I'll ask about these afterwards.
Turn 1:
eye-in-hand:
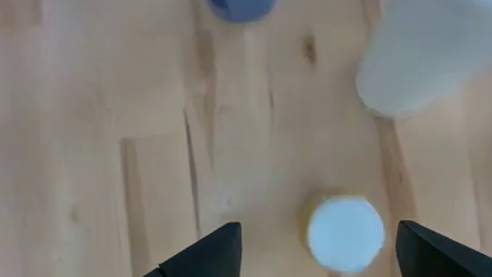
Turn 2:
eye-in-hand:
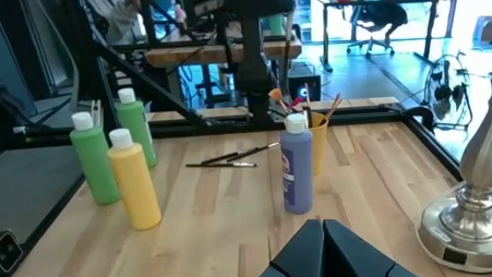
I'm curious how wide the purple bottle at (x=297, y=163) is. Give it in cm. Roughly 4.8 centimeters.
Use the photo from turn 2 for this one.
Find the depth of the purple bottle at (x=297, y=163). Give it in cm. 54.6 centimeters from the camera.
